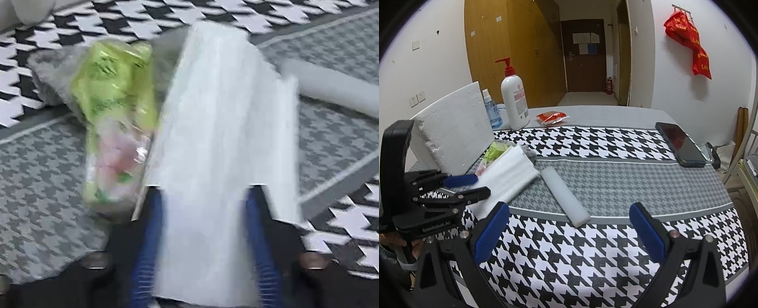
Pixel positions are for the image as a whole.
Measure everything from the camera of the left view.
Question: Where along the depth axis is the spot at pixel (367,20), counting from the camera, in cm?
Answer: The spot at pixel (367,20) lies at roughly 23.2 cm from the camera.

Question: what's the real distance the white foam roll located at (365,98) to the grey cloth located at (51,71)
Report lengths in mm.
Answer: The actual distance between the white foam roll located at (365,98) and the grey cloth located at (51,71) is close to 175 mm.

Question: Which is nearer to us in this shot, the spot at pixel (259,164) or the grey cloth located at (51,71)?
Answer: In the depth comparison of the spot at pixel (259,164) and the grey cloth located at (51,71), the closer one is the spot at pixel (259,164).

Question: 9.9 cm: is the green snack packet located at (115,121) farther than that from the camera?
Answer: Yes.

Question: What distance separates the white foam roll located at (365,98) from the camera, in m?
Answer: The distance from the camera to the white foam roll located at (365,98) is 0.171 m.

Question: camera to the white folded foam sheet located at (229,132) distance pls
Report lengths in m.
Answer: From where the picture was taken, the white folded foam sheet located at (229,132) is about 0.135 m away.

